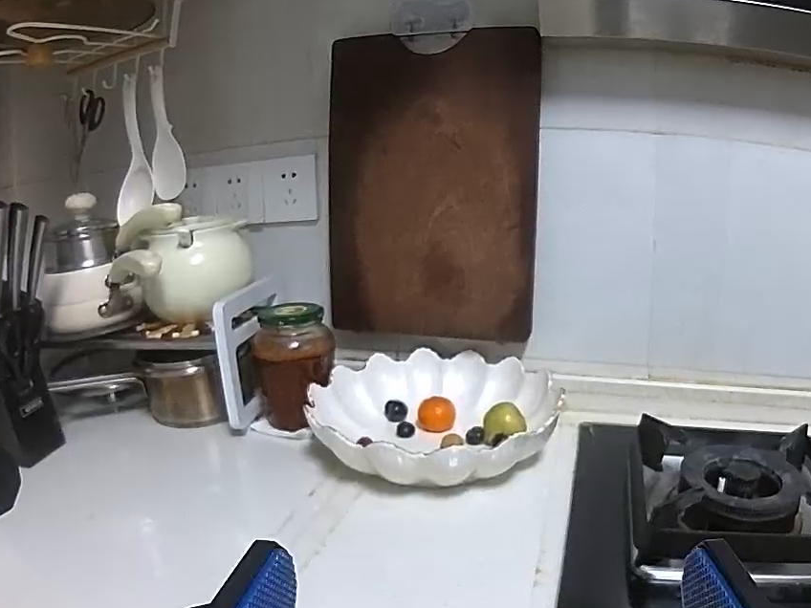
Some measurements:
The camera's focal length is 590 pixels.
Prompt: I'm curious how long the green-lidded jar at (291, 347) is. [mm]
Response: 155 millimeters

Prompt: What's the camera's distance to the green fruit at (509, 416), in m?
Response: 0.634 meters

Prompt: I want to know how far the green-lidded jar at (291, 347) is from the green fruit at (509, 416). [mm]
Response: 265 millimeters

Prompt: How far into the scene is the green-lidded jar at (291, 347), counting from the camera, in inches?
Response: 26.0 inches

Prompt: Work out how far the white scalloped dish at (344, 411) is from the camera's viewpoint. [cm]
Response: 68.1 centimeters

